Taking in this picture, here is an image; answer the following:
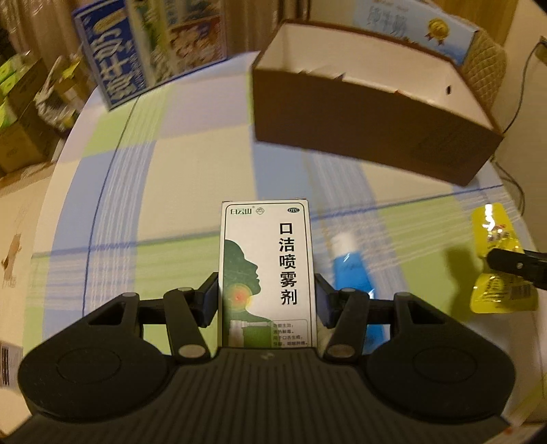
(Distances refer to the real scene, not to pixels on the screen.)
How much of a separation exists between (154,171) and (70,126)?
0.82 metres

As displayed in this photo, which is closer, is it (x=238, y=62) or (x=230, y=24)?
(x=238, y=62)

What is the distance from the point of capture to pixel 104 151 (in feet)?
1.15

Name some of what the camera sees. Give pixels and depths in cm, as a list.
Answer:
- blue tube (352, 269): 23.4 cm
- blue printed carton (136, 57): 36.0 cm

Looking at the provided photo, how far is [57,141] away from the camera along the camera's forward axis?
0.83m

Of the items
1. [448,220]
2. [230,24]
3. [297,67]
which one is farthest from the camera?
[230,24]

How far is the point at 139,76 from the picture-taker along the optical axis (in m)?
0.39

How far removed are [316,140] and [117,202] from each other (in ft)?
0.92

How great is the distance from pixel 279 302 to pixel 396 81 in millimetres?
510

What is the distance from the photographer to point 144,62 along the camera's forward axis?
37.9 centimetres

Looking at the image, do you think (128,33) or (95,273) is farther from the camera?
(128,33)

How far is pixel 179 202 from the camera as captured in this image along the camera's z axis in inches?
11.84

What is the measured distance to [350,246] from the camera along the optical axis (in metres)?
0.24

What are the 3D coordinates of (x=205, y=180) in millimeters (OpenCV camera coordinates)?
(-79, -46, 317)

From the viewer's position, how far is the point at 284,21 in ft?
1.23

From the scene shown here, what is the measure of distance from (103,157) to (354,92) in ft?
1.23

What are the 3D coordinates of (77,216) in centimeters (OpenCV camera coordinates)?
(-26.7, -0.1, 28.7)

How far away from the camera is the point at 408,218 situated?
0.951 ft
